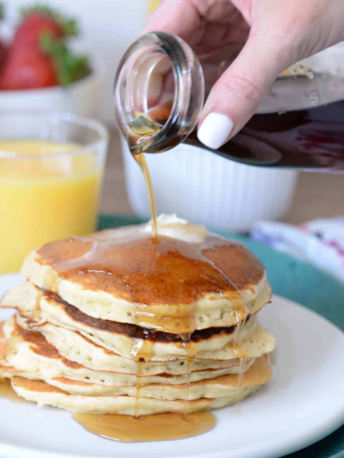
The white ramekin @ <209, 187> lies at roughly 0.590 m from the camera.
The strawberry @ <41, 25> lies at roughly 0.690 m from the camera.
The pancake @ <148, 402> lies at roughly 0.357 m from the camera.
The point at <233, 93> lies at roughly 0.329 m from the camera.
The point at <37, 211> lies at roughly 0.523 m from the camera.
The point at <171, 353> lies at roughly 0.350 m from the camera.
